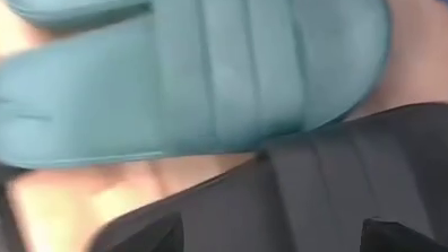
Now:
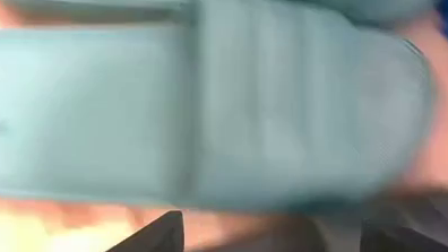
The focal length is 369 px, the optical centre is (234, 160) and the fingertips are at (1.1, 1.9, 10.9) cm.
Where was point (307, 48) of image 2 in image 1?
[247, 6]
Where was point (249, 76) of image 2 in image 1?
[198, 41]
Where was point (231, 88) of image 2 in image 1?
[184, 53]
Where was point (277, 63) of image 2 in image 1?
[221, 25]
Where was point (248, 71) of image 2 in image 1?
[196, 37]
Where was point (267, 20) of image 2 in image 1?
out of view
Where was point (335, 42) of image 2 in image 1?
out of view
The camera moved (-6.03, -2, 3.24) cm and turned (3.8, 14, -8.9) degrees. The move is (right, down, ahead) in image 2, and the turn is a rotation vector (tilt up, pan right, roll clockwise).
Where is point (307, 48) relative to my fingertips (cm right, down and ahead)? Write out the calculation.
Same point in image 1: (247, 6)
Lens distortion: small
Corrected for the turn = (247, 6) rotated by (-3.8, -14, 8.9) degrees = (179, 29)
Parallax in x = 179 − 307 = -128 px
Pixels from centre = 179 − 234 = -55 px
Depth = (focal length × move right − pixels from centre × move ahead) / parallax = (369 × (-6.03) − (-55) × 3.24) / (-128) = (-2225.07 − (-178.2)) / (-128) = -2046.87 / (-128) = 16.0 cm
Right of the camera = (x − centre x) × depth / focal length = (307 − 234) × 16.0 / 369 = 3.2 cm
Down from the camera = (y − centre y) × depth / focal length = (48 − 160) × 16.0 / 369 = -4.9 cm
Offset = (right, down, depth) − fingertips = (3.2, -4.9, 16.0) − (1.1, 1.9, 10.9) = (2.1, -6.8, 5.1) cm
Between the fingers? no
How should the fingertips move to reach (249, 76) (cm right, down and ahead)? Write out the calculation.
Same point in image 1: (198, 41)
Lens distortion: small
Corrected for the turn = (198, 41) rotated by (-3.8, -14, 8.9) degrees = (123, 51)
Parallax in x = 123 − 249 = -126 px
Pixels from centre = 123 − 234 = -111 px
Depth = (focal length × move right − pixels from centre × move ahead) / parallax = (369 × (-6.03) − (-111) × 3.24) / (-126) = (-2225.07 − (-359.64)) / (-126) = -1865.43 / (-126) = 14.8 cm
Right of the camera = (x − centre x) × depth / focal length = (249 − 234) × 14.8 / 369 = 0.6 cm
Down from the camera = (y − centre y) × depth / focal length = (76 − 160) × 14.8 / 369 = -3.4 cm
Offset = (right, down, depth) − fingertips = (0.6, -3.4, 14.8) − (1.1, 1.9, 10.9) = (-0.5, -5.3, 3.9) cm
Between the fingers? no
